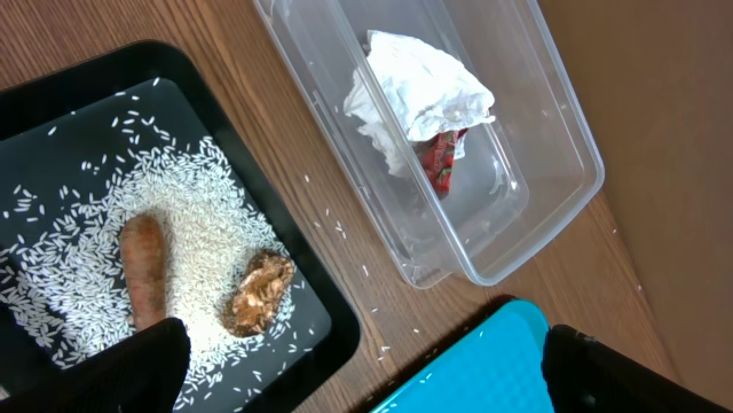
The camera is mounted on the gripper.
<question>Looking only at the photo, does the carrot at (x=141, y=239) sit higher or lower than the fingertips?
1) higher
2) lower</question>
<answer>1</answer>
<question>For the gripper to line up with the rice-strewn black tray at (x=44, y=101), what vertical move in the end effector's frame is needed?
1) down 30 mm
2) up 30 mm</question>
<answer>2</answer>
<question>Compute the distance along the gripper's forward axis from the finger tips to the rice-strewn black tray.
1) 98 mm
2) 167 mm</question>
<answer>2</answer>
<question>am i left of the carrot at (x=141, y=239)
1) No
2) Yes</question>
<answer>1</answer>
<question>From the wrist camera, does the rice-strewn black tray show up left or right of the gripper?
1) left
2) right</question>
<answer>1</answer>
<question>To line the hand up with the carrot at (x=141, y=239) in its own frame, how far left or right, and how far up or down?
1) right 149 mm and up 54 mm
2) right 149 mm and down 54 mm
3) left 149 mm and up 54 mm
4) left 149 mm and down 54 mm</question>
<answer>4</answer>
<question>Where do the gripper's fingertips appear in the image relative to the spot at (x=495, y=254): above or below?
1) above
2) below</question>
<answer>2</answer>
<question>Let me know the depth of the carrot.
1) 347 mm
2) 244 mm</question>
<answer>2</answer>
